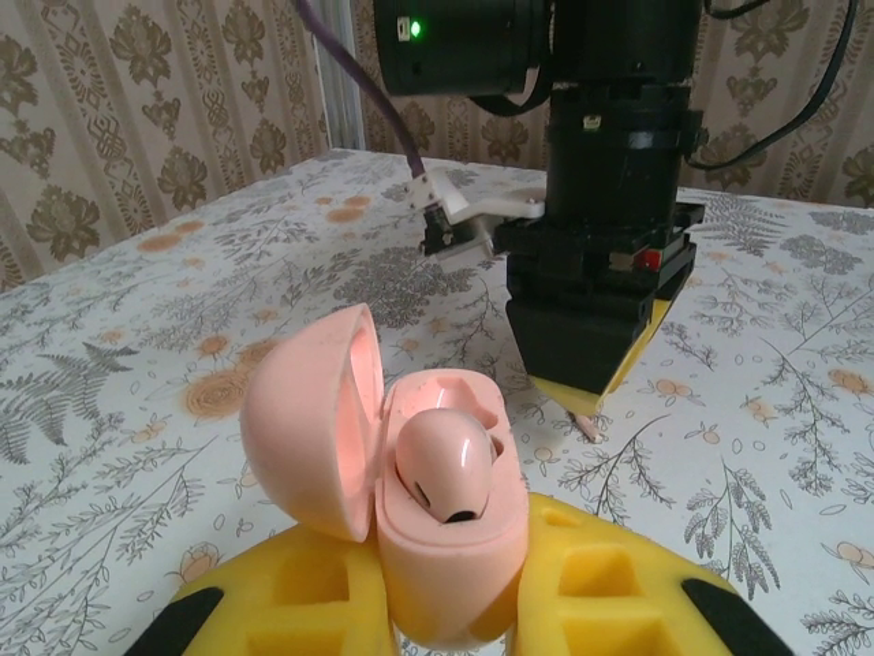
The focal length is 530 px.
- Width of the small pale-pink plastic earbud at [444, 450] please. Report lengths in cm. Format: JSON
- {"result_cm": 1.2}
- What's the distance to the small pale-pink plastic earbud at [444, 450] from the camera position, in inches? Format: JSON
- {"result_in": 2.6}
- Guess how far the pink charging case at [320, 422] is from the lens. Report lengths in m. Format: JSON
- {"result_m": 0.060}
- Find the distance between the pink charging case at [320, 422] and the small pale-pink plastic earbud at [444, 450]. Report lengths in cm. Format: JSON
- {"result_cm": 1.5}
